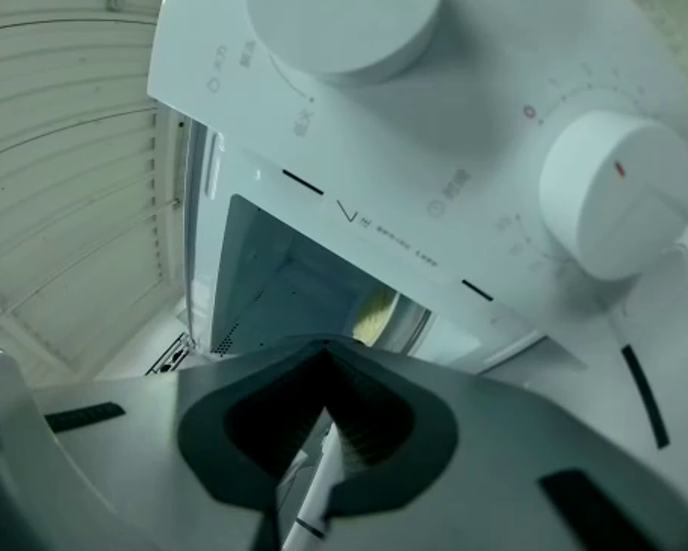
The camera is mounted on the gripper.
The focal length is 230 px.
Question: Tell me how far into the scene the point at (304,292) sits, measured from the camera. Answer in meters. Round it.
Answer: 0.45 m

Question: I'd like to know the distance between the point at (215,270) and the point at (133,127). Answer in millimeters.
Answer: 2244 mm

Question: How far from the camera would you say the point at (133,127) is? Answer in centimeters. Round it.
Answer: 117 cm

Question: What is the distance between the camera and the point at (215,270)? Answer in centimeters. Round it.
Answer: 16 cm

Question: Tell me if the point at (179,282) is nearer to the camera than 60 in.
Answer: No

